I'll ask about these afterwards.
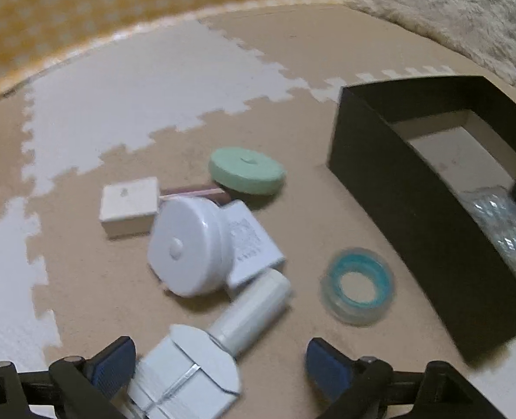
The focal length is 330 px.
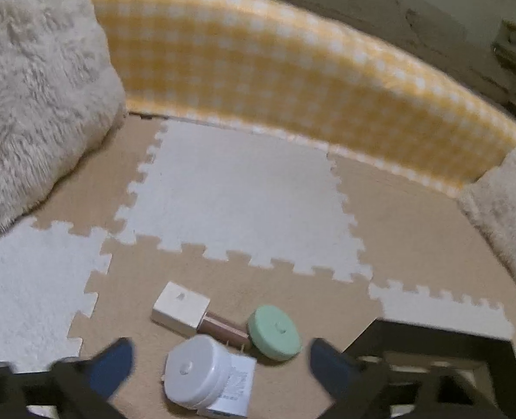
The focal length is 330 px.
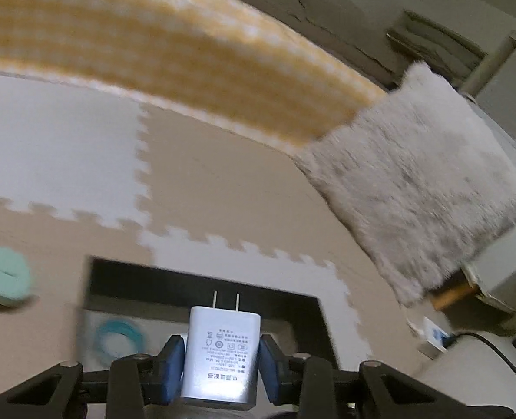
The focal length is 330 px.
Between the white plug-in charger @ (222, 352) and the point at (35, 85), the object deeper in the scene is the point at (35, 85).
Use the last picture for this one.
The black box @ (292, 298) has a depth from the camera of 27.5 centimeters.
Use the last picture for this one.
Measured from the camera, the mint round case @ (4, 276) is 17.9 centimeters away.
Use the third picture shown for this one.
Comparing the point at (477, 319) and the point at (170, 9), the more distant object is the point at (477, 319).
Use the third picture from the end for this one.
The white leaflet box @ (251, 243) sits 17.6 centimeters from the camera.
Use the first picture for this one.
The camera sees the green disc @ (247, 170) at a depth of 20.7 centimeters.
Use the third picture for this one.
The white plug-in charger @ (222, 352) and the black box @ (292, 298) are 15.3 centimeters apart.
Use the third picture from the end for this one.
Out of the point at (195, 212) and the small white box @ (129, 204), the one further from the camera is the small white box @ (129, 204).
